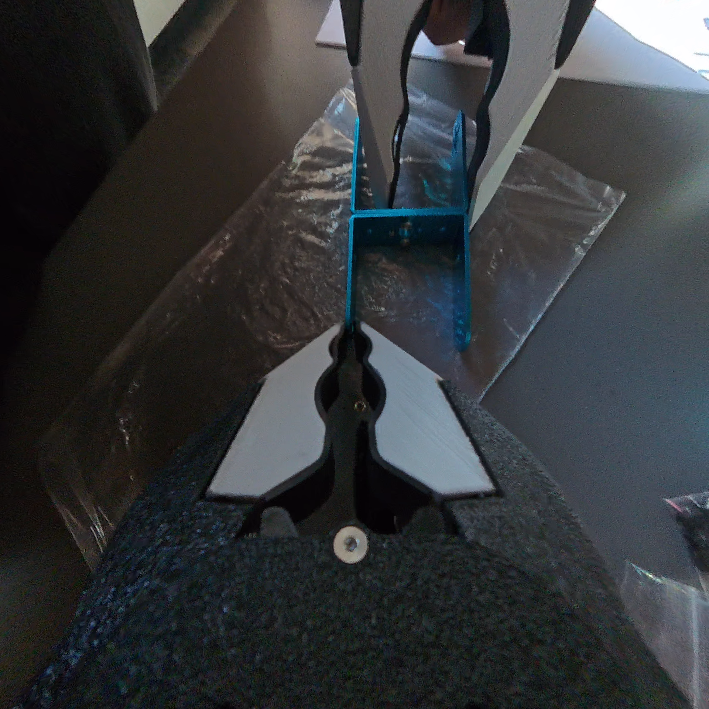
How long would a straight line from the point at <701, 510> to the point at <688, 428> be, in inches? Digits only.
1.3
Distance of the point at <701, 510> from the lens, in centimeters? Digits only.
12.7
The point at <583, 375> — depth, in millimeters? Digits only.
144
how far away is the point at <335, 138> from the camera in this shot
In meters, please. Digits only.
0.186
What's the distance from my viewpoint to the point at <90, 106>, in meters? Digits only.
0.185
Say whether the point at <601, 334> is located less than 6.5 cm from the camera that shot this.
no
